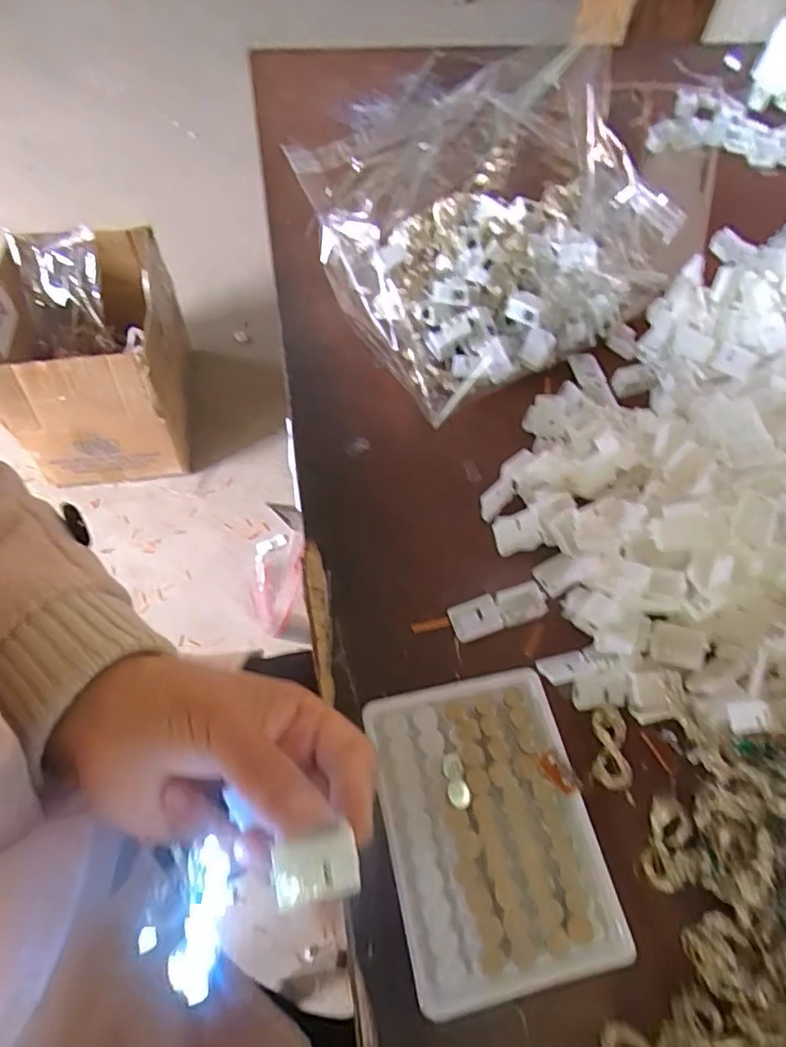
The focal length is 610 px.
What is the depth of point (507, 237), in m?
0.384
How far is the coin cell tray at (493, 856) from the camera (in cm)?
29.0
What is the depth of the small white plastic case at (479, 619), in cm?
35.3
